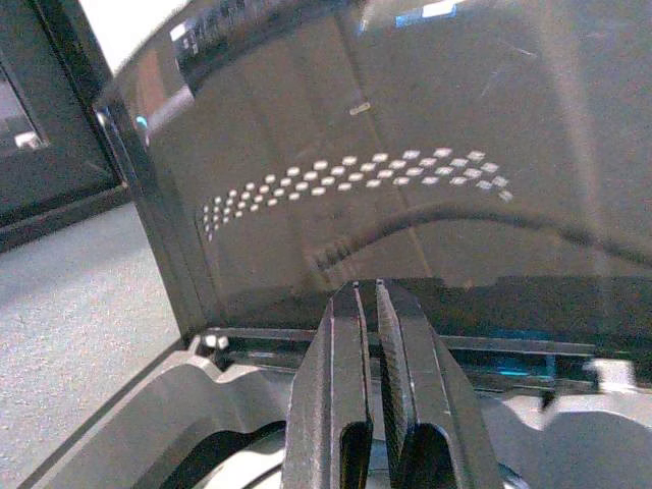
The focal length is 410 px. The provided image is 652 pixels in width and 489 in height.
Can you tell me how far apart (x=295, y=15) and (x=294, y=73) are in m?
0.035

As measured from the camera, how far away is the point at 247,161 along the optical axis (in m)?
0.327

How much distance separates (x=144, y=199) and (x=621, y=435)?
422mm

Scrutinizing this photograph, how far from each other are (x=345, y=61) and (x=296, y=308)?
0.662ft

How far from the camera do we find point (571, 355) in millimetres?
249

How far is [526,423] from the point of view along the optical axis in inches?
10.23

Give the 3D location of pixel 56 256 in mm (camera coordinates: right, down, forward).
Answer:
(-293, 18, 446)

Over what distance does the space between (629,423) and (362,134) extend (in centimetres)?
22.7

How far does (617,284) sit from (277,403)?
0.956ft

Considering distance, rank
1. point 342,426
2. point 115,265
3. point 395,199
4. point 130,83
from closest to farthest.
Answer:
point 342,426, point 395,199, point 130,83, point 115,265

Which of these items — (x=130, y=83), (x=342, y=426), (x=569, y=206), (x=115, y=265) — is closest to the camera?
(x=342, y=426)

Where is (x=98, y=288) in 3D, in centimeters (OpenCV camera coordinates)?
(-25.2, 5.4, 45.3)

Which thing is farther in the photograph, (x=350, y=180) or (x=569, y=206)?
(x=350, y=180)

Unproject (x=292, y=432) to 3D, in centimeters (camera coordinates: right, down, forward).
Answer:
(-0.6, 3.3, 7.0)

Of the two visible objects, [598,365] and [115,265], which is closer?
[598,365]

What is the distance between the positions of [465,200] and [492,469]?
21.2cm

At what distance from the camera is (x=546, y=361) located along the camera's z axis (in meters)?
0.259

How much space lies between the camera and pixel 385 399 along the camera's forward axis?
0.078 meters

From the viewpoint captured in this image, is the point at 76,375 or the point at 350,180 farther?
the point at 76,375

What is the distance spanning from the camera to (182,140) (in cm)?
34.8

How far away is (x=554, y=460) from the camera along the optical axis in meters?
0.248

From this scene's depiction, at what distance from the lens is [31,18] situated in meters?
0.489

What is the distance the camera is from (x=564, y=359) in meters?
0.253
